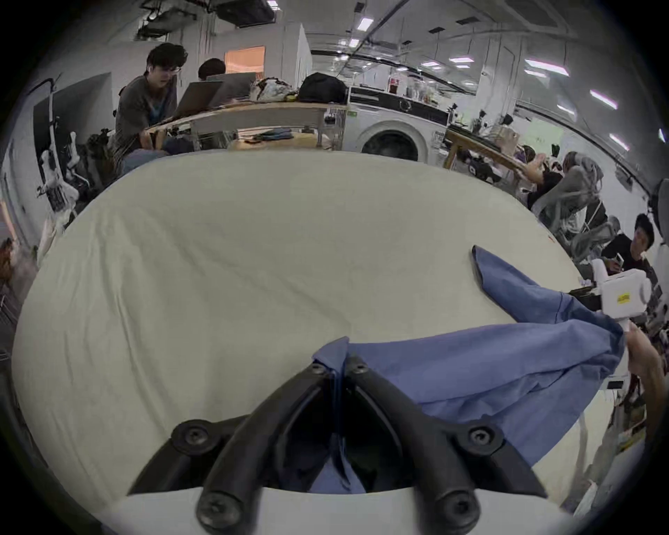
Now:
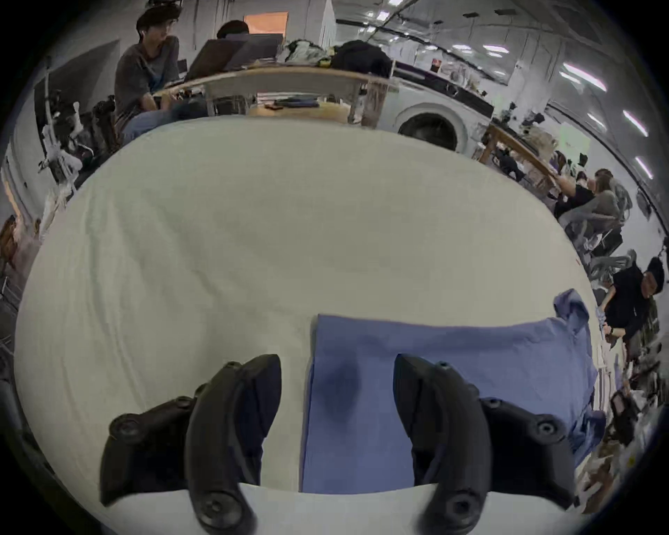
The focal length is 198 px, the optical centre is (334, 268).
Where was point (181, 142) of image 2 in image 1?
[173, 172]
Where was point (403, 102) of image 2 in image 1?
[362, 123]
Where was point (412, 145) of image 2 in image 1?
[366, 159]
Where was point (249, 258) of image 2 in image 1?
[219, 239]
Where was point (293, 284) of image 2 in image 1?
[245, 251]
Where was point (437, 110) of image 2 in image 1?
[395, 127]
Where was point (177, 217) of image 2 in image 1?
[172, 221]
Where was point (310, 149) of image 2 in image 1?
[273, 171]
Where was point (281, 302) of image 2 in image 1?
[236, 261]
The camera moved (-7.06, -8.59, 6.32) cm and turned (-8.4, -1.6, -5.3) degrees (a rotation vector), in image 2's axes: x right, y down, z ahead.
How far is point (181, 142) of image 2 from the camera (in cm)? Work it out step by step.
Same point in image 1: (173, 172)
Lens distortion: too large to triangulate
Estimated depth ≈ 36.1 cm
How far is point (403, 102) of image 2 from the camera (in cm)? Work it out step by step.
Same point in image 1: (362, 123)
Lens distortion: too large to triangulate
Estimated depth ≈ 65.2 cm
